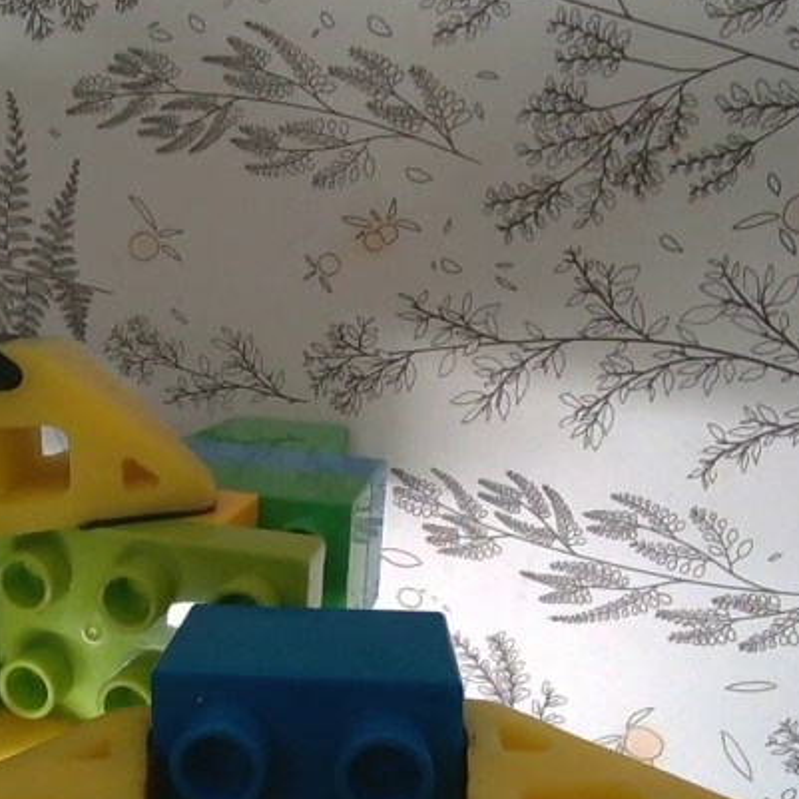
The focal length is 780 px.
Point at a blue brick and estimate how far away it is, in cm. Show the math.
Location: (307, 732)
Endpoints: (150, 768), (467, 768)
Size in the image = 467 - 150 = 317 px
Physical size ≈ 3.2 cm
Distance = focal length × physical size / size in the image = 780 × 3.2 / 317 = 7.9 cm
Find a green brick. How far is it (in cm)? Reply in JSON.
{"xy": [291, 489], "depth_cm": 14.1}
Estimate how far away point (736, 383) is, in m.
0.180
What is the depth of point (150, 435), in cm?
11.3
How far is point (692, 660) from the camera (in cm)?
19.2
